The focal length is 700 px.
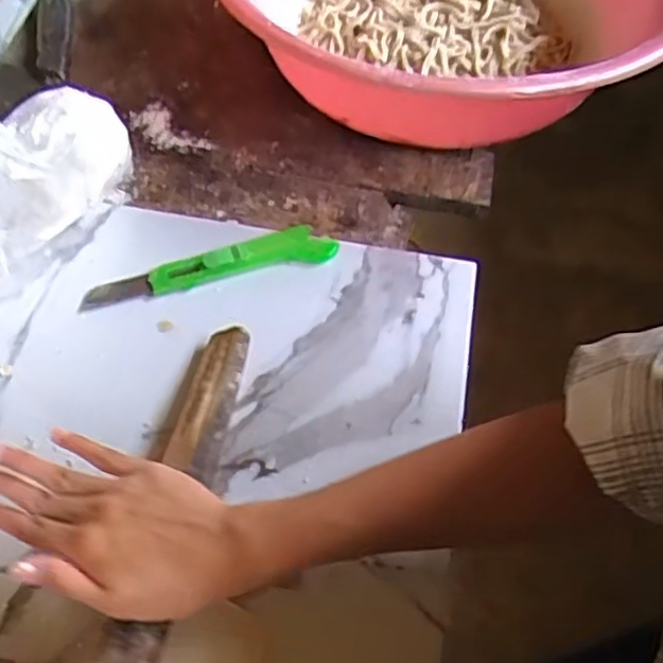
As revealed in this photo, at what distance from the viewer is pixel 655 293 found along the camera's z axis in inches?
58.98

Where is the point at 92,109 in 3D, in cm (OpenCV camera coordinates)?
(-18.1, -16.6, 53.5)

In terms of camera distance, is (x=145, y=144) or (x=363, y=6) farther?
(x=363, y=6)

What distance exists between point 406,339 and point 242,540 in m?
0.21

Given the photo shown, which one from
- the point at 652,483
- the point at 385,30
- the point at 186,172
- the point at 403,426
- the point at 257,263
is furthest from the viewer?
the point at 385,30

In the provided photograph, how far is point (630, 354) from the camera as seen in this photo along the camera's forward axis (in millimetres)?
341

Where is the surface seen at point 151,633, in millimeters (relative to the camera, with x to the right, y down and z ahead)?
(-97, 163, 360)

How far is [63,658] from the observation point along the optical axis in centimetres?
37.8

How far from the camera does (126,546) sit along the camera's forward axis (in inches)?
13.85

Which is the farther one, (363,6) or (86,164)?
(363,6)

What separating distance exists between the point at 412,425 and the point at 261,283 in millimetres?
157

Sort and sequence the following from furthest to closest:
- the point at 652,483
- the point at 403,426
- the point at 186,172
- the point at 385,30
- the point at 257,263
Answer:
the point at 385,30, the point at 186,172, the point at 257,263, the point at 403,426, the point at 652,483

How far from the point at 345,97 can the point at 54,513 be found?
363 mm

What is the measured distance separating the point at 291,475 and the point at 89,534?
13.9 centimetres

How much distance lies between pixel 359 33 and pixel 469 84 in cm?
23.7

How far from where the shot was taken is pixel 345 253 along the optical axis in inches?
21.58

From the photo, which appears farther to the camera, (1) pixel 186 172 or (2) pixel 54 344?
(1) pixel 186 172

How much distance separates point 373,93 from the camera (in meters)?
0.51

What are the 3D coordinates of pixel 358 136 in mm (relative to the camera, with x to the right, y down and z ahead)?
(22, -166, 621)

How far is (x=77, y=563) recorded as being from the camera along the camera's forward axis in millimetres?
348

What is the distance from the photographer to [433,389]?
491 mm

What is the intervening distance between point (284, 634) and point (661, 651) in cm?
27.4

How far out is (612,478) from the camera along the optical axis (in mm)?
333
